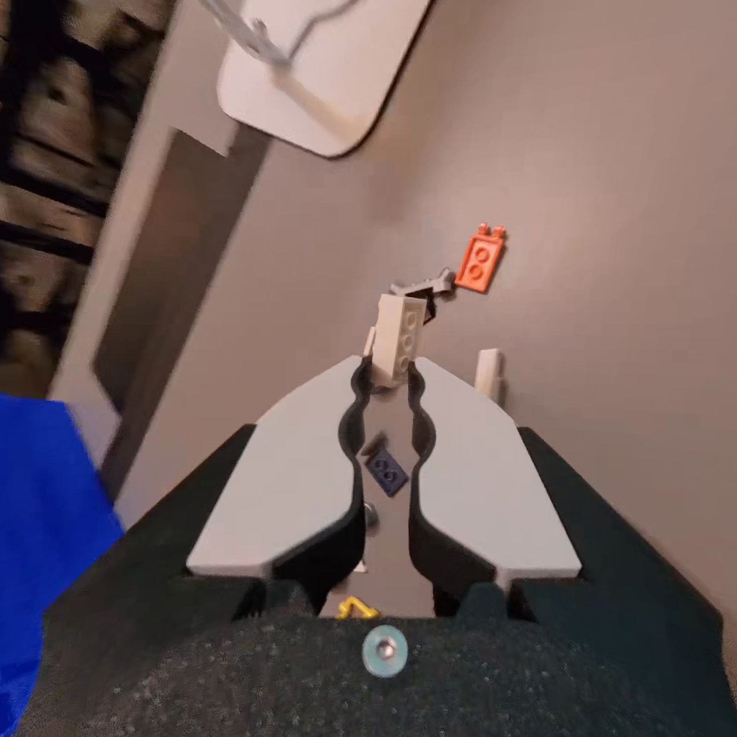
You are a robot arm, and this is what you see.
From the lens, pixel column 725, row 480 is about 12.3 cm away.
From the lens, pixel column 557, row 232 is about 16.5 cm away.
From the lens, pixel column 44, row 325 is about 189.3 cm away.
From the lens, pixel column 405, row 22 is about 21.8 cm away.
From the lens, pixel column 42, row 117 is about 207.3 cm away.
